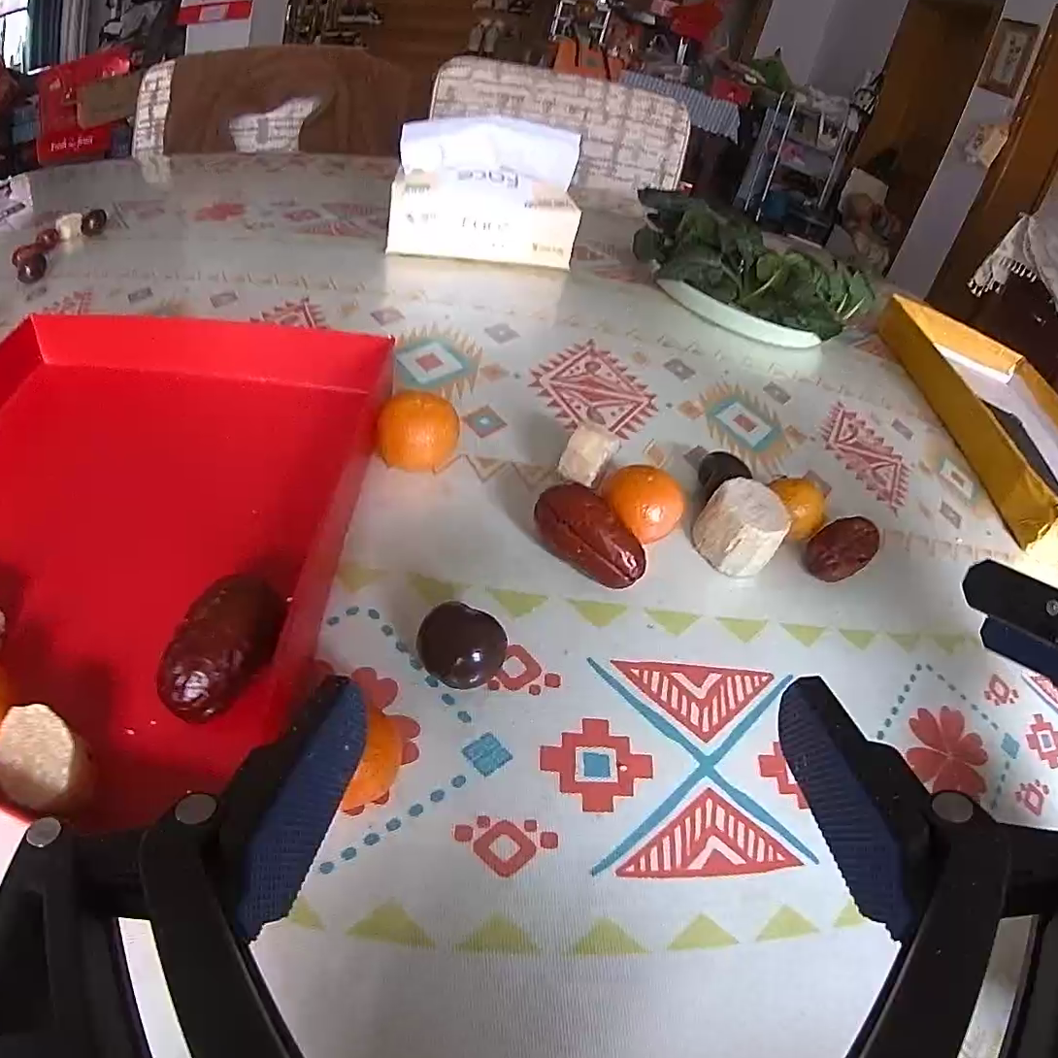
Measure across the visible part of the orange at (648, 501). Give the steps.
Actual size: about 3.3 cm
Opposite edges: (616, 469), (674, 527)
Size in pixels = sqrt((674 - 616)^2 + (527 - 469)^2) = 82 px
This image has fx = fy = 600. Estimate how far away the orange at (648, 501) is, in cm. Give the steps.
Depth = focal length * actual size / size in pixels = 600 * 3.3 / 82 = 24.1 cm
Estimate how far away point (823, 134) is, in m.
3.050
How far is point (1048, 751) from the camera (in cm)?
22.2
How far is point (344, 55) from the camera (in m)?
0.643
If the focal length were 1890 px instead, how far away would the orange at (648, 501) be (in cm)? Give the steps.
Depth = focal length * actual size / size in pixels = 1890 * 3.3 / 82 = 76.1 cm
